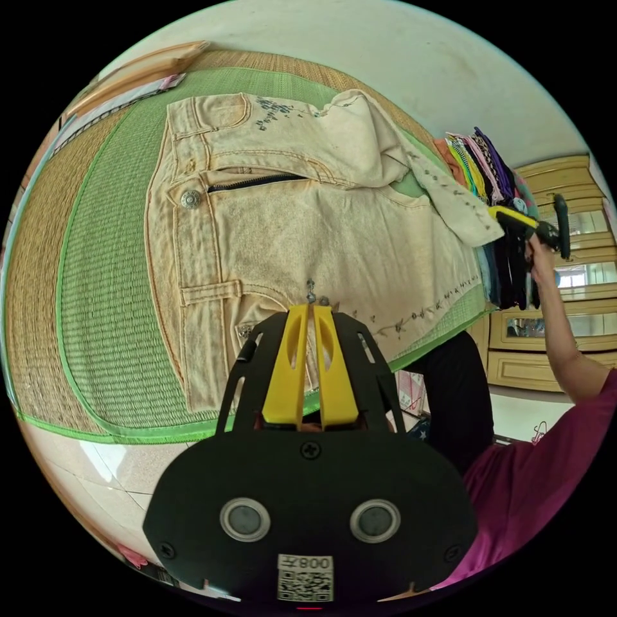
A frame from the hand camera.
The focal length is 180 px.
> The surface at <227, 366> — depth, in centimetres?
26.1 cm.
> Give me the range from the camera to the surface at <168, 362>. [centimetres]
22.8 cm.
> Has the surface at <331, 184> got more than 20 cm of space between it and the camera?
Yes.
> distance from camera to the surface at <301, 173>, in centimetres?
30.9 cm.
